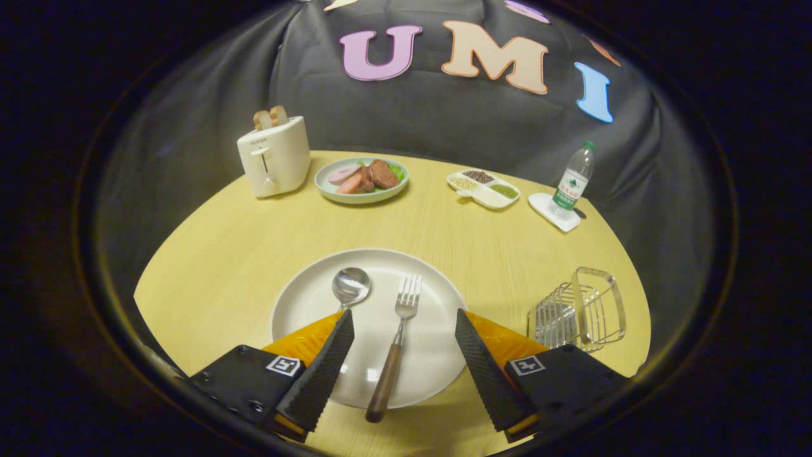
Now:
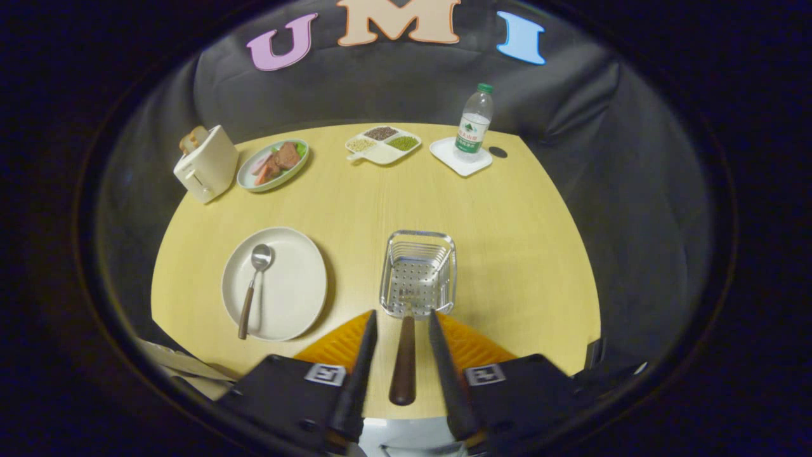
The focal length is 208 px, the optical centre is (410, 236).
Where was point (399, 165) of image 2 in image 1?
[506, 211]
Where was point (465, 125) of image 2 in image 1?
[570, 180]
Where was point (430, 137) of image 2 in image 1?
[524, 190]
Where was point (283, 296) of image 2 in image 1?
[380, 343]
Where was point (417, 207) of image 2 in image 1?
[533, 256]
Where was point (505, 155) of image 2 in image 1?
[584, 216]
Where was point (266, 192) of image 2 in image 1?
[353, 206]
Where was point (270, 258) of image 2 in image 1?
[367, 288]
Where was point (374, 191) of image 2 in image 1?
[489, 233]
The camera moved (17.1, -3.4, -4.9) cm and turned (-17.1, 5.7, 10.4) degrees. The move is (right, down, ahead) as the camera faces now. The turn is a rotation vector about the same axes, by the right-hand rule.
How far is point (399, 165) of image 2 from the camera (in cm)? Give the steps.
In image 1: (506, 211)
Lens distortion: too large to triangulate
Depth by eye ≈ 45.3 cm
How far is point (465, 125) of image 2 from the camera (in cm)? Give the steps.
In image 1: (570, 180)
Lens distortion: too large to triangulate
Depth by eye ≈ 36.8 cm
